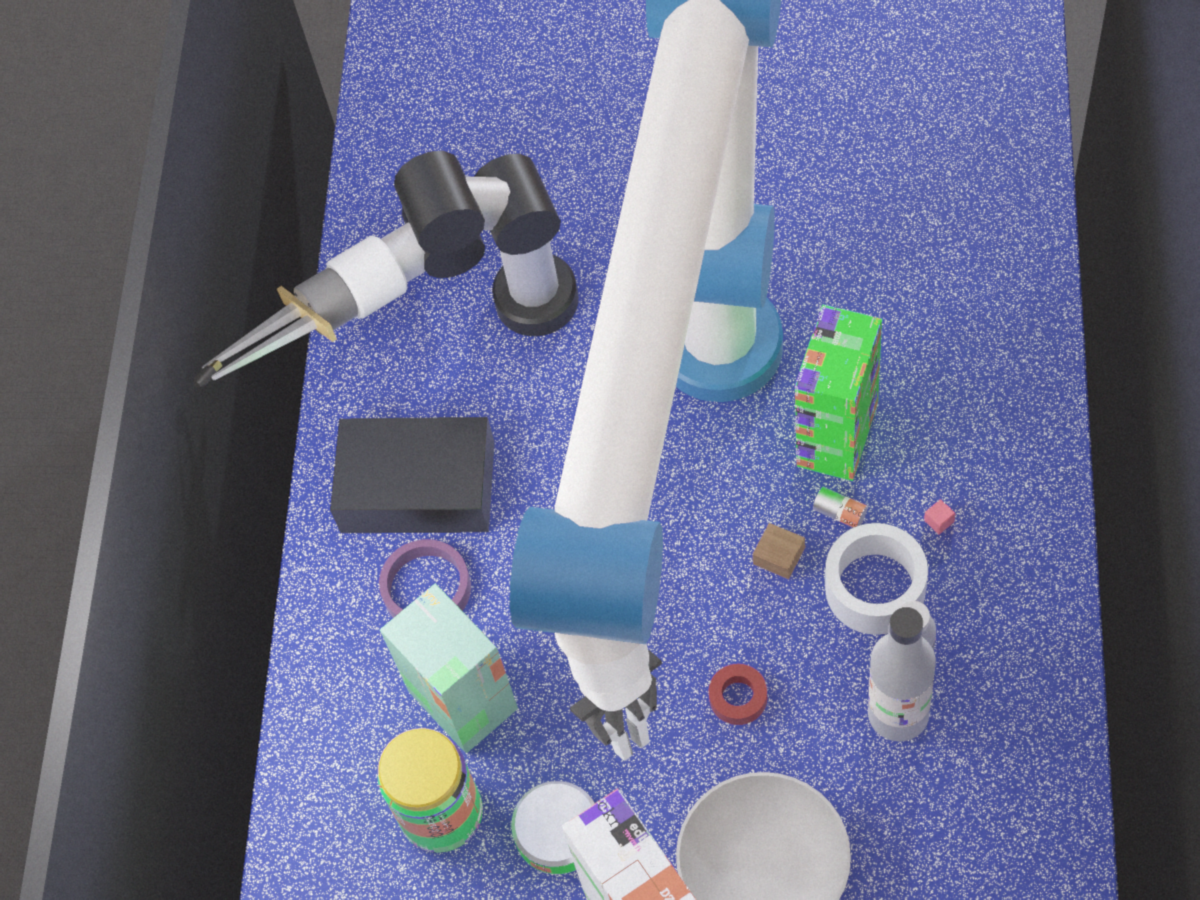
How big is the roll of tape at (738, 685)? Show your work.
Real size ≈ 6.1 cm
Edges: (738, 664), (738, 724)
Size in the image = 724 − 664 = 60 px
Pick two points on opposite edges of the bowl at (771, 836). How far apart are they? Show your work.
Real size ≈ 16.0 cm
Edges: (679, 836), (847, 836)
Size in the image = 847 − 679 = 168 px
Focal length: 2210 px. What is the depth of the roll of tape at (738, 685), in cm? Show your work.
Depth = focal length × real size ÷ size in the image = 2210 × 6.1 ÷ 60 = 224.7 cm
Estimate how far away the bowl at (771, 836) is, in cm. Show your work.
Depth = focal length × real size ÷ size in the image = 2210 × 16.0 ÷ 168 = 210.5 cm
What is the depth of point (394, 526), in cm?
230.3
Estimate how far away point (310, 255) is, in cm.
290.2
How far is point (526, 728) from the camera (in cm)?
220.6
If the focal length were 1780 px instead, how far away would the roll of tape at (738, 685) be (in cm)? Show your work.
Depth = focal length × real size ÷ size in the image = 1780 × 6.1 ÷ 60 = 181.0 cm
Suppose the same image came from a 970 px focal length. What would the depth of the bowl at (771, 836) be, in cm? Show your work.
Depth = focal length × real size ÷ size in the image = 970 × 16.0 ÷ 168 = 92.4 cm
